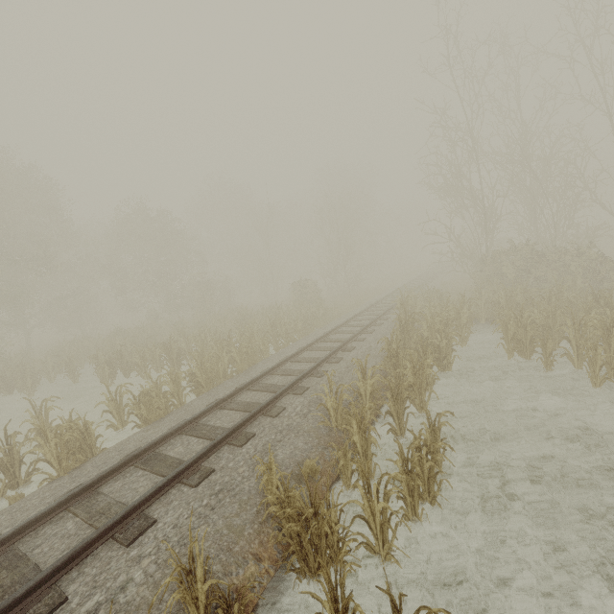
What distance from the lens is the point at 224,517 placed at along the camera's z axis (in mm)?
4914

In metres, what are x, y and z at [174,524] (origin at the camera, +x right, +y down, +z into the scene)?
(-2.07, 3.39, 4.79)

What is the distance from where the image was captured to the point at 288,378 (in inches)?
394

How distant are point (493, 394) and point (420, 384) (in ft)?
7.98

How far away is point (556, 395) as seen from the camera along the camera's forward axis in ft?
26.1

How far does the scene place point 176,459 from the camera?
6.41m

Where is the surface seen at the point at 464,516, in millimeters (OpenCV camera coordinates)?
(2641, 3507, 5137)

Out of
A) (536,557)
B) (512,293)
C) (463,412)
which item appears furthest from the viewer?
(512,293)

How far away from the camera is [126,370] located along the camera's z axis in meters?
15.6

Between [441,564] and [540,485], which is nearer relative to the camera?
[441,564]

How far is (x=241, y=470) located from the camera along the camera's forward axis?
589 cm

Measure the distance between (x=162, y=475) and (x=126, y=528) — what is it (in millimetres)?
1203

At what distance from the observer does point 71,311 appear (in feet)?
85.4

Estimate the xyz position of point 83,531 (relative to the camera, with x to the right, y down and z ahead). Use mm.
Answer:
(-3570, 3601, 4914)

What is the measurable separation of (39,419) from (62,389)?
846cm

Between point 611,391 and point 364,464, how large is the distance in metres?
6.78

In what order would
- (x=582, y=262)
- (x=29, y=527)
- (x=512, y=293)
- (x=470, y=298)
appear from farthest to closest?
(x=582, y=262), (x=470, y=298), (x=512, y=293), (x=29, y=527)

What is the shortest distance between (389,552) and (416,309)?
11.3m

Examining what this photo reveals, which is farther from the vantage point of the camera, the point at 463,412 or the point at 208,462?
the point at 463,412

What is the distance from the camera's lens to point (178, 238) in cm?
3078

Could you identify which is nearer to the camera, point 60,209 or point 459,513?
point 459,513

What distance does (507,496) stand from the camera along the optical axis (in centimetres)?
536
